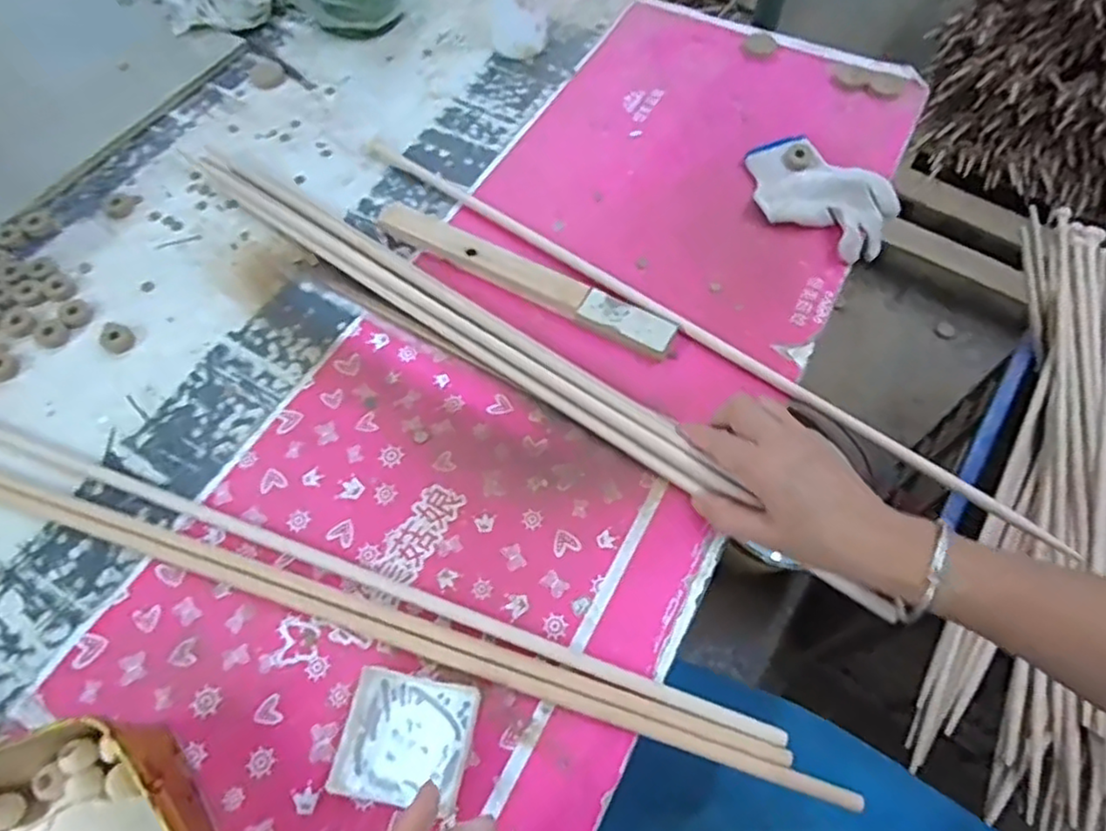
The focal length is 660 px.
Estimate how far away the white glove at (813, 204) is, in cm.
63.2
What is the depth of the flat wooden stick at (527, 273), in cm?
58.5
